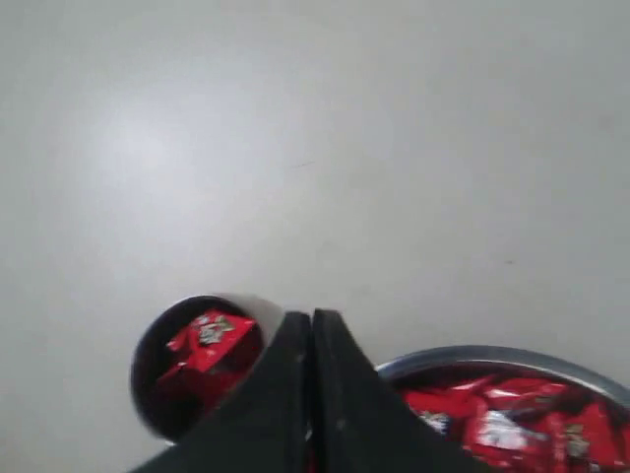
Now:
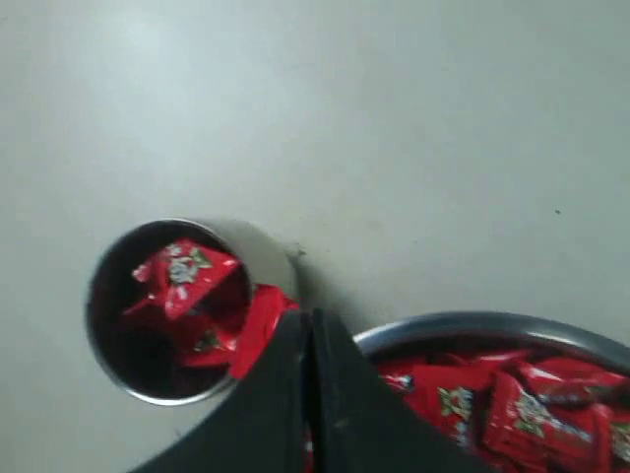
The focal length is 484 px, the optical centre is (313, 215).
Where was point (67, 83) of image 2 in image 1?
[97, 197]
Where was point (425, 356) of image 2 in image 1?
[410, 389]
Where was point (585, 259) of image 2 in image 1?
[527, 298]
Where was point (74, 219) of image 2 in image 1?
[106, 308]
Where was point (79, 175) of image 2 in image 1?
[109, 271]
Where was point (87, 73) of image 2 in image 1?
[113, 187]
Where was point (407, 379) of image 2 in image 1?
hidden
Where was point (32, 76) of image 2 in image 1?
[67, 194]
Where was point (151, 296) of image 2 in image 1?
[184, 359]
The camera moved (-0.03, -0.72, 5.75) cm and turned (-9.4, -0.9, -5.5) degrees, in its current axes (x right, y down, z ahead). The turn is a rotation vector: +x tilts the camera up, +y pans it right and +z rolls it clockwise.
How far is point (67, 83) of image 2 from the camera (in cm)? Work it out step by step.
Match in image 1: (97, 197)
Lens distortion: small
Corrected for the turn = (97, 197) rotated by (9.4, 0.9, 5.5) degrees = (108, 96)
Shift in x = 108 - 67 = 41 px
Pixels from centre = 108 - 313 = -205 px
Depth = (focal length * move right - pixels from centre * move ahead) / shift = (484 * (-0.03) - (-205) * 5.75) / 41 = (-14.52 - (-1178.75)) / 41 = 1164.23 / 41 = 28.4 cm
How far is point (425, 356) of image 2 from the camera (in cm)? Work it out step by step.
Match in image 1: (410, 389)
Lens distortion: small
Corrected for the turn = (410, 389) rotated by (9.4, 0.9, 5.5) degrees = (401, 312)
Shift in y = 312 - 356 = -44 px
Pixels from centre = 312 - 215 = 97 px
Depth = (focal length * move down - pixels from centre * move ahead) / shift = (484 * (-0.72) - 97 * 5.75) / (-44) = (-348.48 - 557.75) / (-44) = -906.23 / (-44) = 20.6 cm
